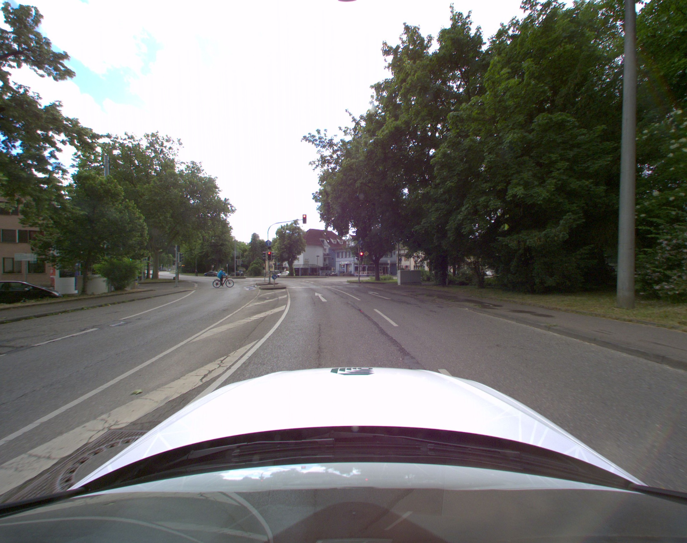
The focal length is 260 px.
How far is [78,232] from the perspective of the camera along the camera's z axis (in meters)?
14.0

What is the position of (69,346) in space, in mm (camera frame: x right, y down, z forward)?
(-6068, 1652, 5601)

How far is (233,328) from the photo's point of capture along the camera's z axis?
6.94 meters

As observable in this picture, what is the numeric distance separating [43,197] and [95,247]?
13.8ft

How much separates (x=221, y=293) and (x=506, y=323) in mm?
16933

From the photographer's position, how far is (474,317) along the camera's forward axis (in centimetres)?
763

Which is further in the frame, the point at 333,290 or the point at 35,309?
the point at 333,290

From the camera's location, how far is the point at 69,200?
13181 millimetres

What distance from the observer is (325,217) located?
2298cm

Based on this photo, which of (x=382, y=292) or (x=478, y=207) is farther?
(x=382, y=292)

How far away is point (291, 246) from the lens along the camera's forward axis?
53.8m

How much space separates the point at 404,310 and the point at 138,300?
548 inches

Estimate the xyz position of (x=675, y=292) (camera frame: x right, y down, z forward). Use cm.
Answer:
(915, 62, 719)

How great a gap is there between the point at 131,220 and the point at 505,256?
68.7 ft

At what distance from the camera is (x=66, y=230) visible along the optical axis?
14.6 m

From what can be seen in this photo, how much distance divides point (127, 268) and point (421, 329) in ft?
65.7

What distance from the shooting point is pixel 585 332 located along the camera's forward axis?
523cm

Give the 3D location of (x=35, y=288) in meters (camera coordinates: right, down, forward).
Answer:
(-19.04, 1.11, 15.64)

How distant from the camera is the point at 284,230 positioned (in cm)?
5030

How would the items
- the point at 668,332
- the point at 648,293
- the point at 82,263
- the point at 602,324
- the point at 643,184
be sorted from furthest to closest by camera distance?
1. the point at 82,263
2. the point at 643,184
3. the point at 648,293
4. the point at 602,324
5. the point at 668,332

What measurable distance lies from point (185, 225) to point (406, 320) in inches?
1289

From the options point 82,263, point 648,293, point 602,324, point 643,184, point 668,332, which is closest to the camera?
point 668,332

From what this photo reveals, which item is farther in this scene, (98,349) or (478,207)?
(478,207)
